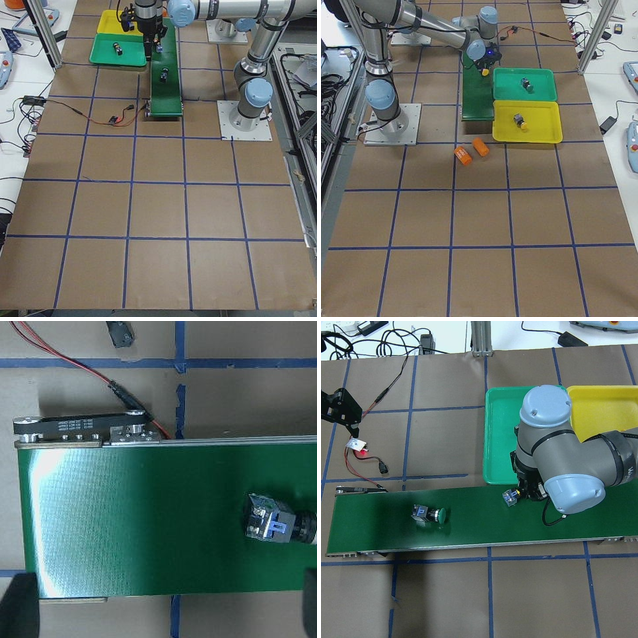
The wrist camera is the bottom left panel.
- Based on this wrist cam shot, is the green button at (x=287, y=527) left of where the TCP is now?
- no
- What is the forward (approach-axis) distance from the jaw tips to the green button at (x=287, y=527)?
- 0.228 m
